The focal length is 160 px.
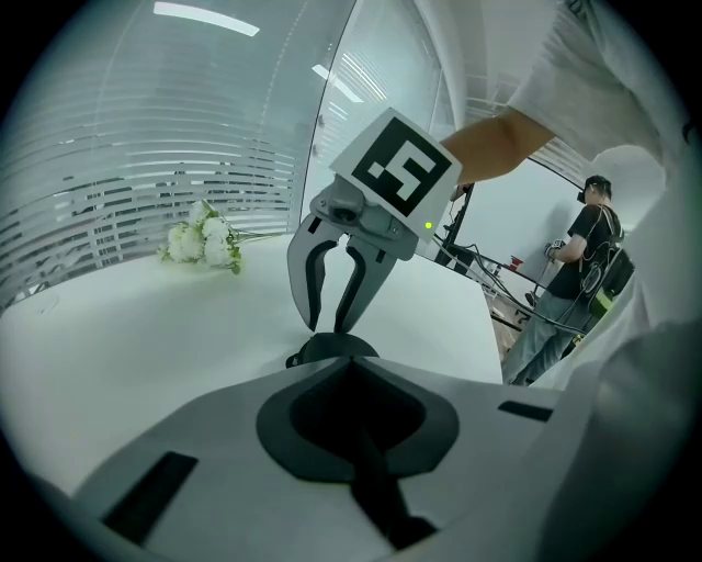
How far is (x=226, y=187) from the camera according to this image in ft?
0.995

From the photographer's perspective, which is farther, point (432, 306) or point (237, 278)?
point (432, 306)

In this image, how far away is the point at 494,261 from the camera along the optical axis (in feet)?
3.453

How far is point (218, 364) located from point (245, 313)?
7.4 cm

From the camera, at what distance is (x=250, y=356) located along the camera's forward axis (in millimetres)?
142

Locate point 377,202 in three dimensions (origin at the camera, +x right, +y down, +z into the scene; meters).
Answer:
(0.020, -0.058, 0.116)

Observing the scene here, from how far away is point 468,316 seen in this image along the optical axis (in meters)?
0.311

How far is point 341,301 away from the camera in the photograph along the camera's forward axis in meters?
0.174

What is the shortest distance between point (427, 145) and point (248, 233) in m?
0.455

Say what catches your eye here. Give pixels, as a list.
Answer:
- person (587, 251)
- case (330, 349)

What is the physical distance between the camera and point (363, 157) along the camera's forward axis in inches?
4.01

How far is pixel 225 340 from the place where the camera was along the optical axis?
0.145m

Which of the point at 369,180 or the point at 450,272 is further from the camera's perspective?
the point at 450,272

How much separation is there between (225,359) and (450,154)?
10.22 inches

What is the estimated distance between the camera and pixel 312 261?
0.153 meters

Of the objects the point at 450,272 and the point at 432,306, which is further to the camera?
the point at 450,272

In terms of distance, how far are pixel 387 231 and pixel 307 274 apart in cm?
8.3

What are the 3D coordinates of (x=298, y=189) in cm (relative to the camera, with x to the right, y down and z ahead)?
(-15.7, -27.6, 45.4)
